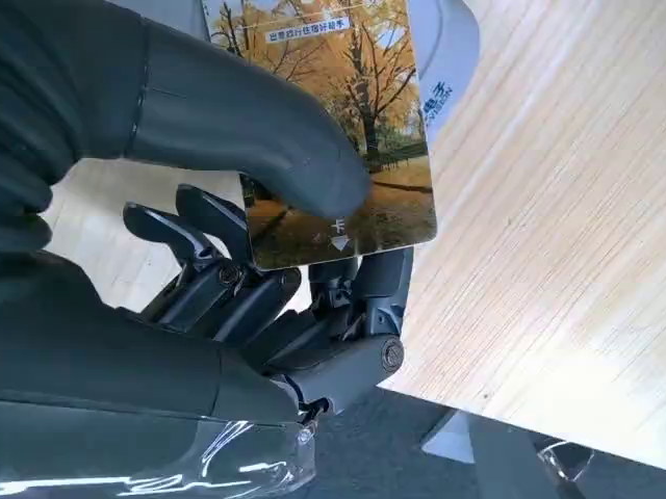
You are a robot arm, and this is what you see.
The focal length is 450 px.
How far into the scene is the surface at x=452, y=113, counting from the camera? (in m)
0.178 metres

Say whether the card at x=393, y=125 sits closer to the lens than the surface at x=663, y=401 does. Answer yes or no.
yes

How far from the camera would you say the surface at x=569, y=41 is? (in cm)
17.3 centimetres

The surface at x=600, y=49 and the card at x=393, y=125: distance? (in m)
0.125 metres

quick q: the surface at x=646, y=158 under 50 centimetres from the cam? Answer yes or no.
yes

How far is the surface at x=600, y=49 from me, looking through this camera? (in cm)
17.8 centimetres

